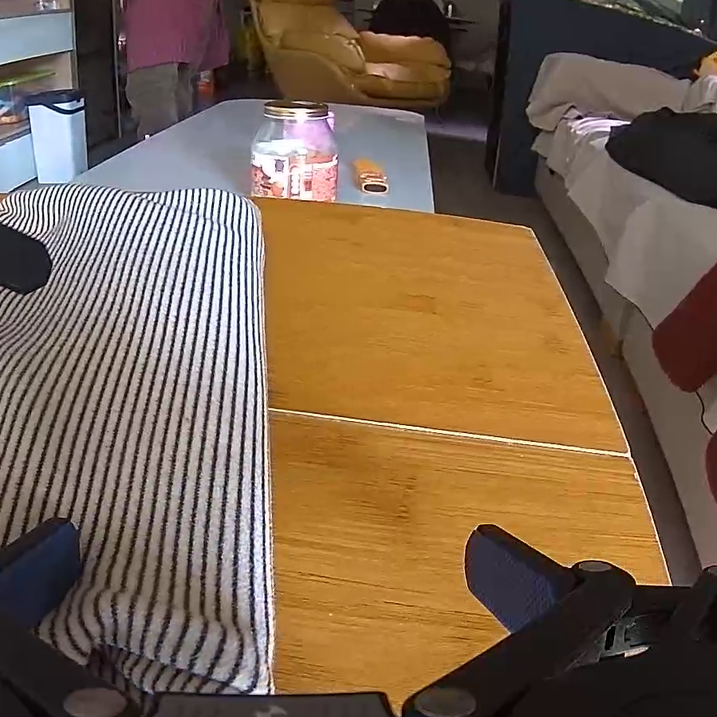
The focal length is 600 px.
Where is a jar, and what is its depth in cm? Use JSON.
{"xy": [296, 151], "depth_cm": 73.4}
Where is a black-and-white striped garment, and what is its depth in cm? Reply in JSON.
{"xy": [105, 399], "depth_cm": 19.3}
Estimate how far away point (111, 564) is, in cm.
14.7
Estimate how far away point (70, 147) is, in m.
2.21
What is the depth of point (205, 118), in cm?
137.8
